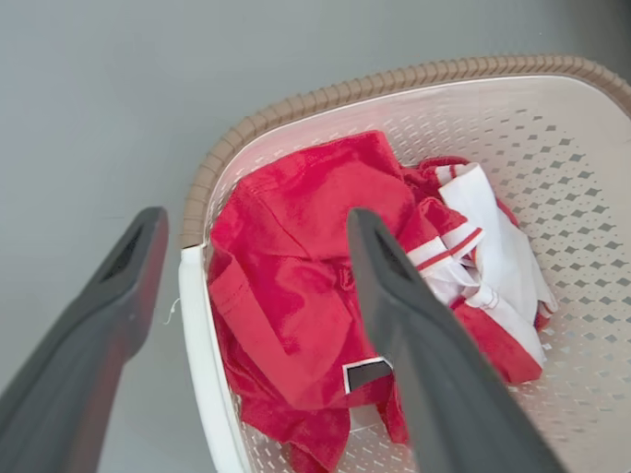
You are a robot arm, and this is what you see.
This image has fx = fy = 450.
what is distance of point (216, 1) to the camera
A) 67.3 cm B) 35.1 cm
B)
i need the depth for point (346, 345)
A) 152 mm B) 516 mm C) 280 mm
C)
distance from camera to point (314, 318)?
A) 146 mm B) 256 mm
B)
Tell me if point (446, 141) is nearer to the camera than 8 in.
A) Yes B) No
B)
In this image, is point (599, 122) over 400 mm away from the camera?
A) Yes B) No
B)
